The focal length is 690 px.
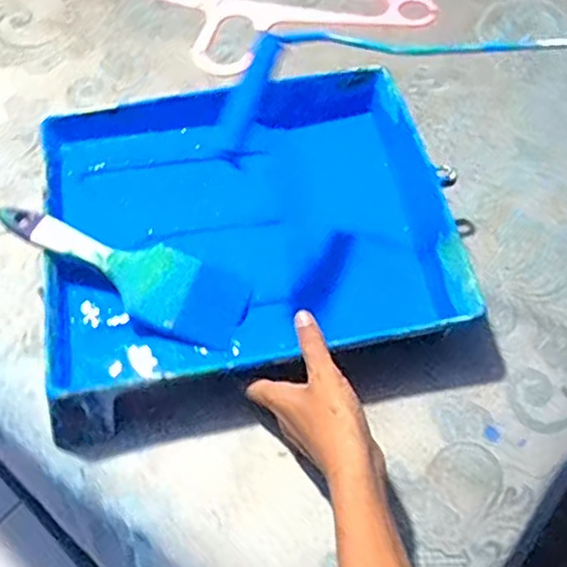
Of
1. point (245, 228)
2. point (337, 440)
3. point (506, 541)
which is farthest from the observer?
point (245, 228)

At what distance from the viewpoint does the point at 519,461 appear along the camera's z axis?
0.545 metres

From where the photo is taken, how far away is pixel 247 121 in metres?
0.664

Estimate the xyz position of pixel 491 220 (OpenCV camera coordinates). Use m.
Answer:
(0.195, -0.059, 0.648)

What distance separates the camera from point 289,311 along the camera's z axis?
579mm

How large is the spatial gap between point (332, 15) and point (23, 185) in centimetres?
40.0

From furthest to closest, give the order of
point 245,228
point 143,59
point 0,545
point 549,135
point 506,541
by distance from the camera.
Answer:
point 0,545, point 143,59, point 549,135, point 245,228, point 506,541

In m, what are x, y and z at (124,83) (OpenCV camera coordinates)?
(-0.175, -0.220, 0.754)

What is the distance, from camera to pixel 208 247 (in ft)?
1.952

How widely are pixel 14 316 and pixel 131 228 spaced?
12.8 centimetres

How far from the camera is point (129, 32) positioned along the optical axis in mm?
797

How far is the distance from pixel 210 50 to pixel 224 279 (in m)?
0.316

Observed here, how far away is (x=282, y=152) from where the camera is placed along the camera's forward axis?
663 millimetres

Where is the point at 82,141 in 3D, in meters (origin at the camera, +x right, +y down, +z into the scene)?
(-0.190, -0.135, 0.648)

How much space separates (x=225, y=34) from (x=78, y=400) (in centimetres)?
46.1

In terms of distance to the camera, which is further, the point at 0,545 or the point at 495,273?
the point at 0,545

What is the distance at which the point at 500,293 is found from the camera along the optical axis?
0.607 metres

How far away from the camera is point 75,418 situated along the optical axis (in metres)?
0.516

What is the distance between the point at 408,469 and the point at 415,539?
5.0 cm

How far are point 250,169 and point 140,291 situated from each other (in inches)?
6.61

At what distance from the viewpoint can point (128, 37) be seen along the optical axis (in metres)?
0.794

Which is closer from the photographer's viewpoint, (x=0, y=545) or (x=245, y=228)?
(x=245, y=228)

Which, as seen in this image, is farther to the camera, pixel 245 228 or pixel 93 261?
pixel 245 228
